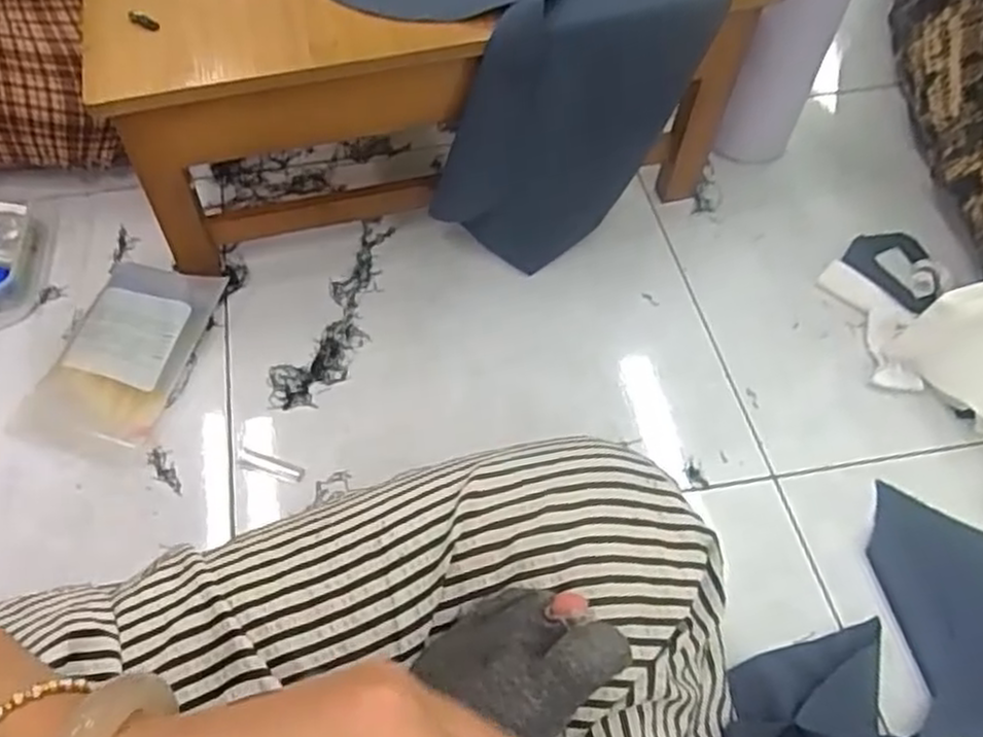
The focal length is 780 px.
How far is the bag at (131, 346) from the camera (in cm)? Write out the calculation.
Edges: (172, 271), (73, 450)
True size: about 16.9 cm
Apparent size = sqrt((172 - 73)^2 + (450 - 271)^2) = 205 px
Distance = focal length * true size / apparent size = 780 * 16.9 / 205 = 64.3 cm
